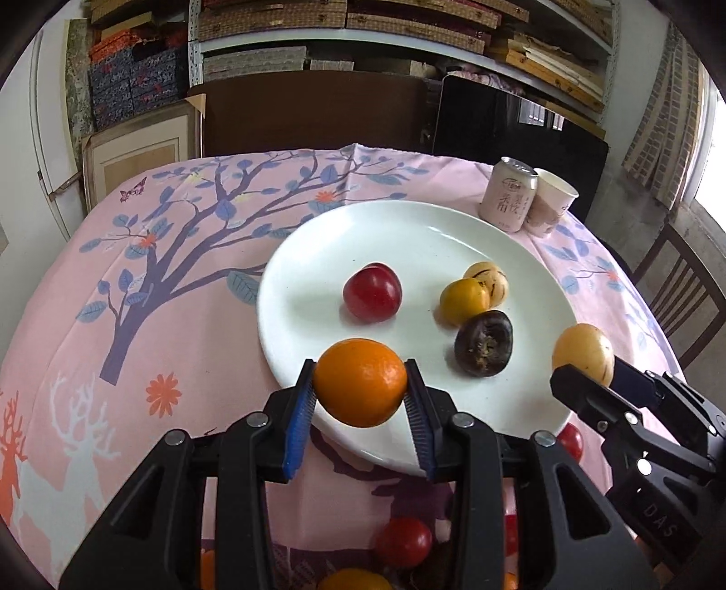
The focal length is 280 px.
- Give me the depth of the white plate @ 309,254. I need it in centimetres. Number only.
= 22.5
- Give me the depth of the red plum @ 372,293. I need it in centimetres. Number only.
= 18.0
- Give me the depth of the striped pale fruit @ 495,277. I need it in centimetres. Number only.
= 20.4
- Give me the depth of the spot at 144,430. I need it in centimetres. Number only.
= 12.9
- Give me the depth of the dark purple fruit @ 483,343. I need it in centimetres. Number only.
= 16.6
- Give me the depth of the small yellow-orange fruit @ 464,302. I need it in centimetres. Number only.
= 18.5
